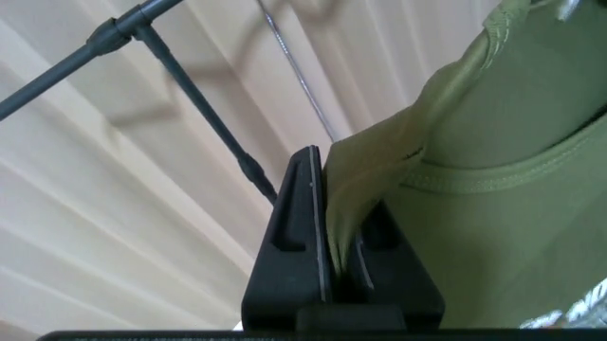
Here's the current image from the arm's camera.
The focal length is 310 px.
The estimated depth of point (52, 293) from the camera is 38.0 inches.
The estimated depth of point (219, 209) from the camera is 34.1 inches.
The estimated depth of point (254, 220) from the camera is 37.2 inches.
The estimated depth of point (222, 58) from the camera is 26.1 inches.
